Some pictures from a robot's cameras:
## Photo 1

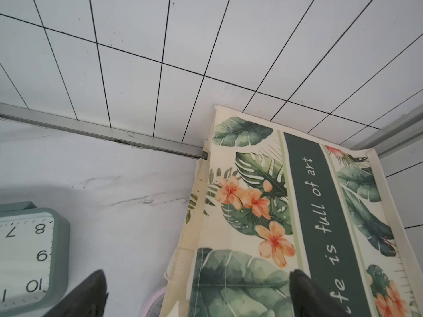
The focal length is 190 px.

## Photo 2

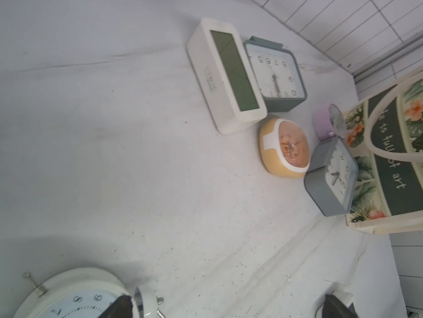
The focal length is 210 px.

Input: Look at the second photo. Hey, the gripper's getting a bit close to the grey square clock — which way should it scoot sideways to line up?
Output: right
